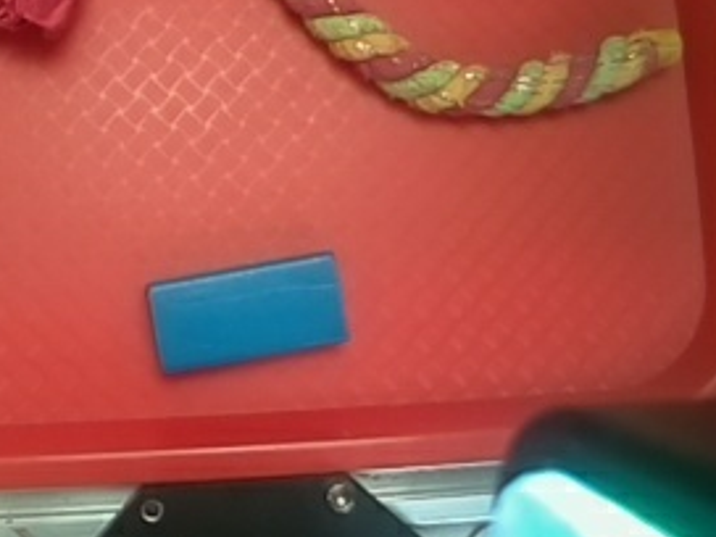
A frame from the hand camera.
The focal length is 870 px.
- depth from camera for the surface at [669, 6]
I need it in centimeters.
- 32 cm.
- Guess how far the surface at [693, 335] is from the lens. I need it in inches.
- 13 in.
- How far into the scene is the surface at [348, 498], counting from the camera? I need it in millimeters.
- 282 mm.
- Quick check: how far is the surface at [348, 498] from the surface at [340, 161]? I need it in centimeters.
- 11 cm.
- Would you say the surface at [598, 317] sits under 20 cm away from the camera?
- No.
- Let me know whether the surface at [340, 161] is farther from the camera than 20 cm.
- Yes.
